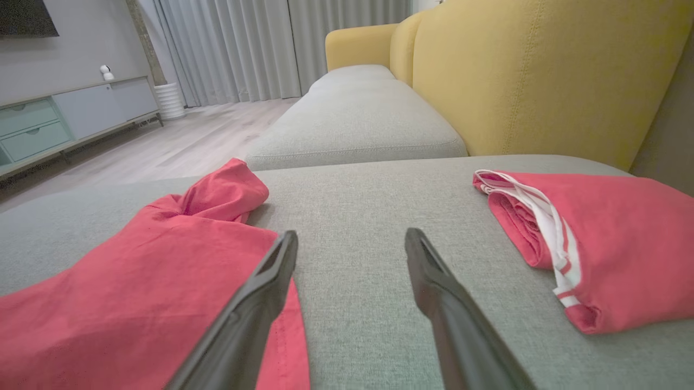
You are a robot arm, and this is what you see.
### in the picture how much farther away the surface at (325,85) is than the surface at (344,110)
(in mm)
680 millimeters

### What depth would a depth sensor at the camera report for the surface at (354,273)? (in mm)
218 millimeters

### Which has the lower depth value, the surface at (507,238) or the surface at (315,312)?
the surface at (315,312)

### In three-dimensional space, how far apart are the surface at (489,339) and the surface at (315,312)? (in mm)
146 millimeters

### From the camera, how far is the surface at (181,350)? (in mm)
157 millimeters

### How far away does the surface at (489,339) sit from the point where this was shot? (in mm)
62 millimeters

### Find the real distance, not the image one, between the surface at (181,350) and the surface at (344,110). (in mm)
773 millimeters

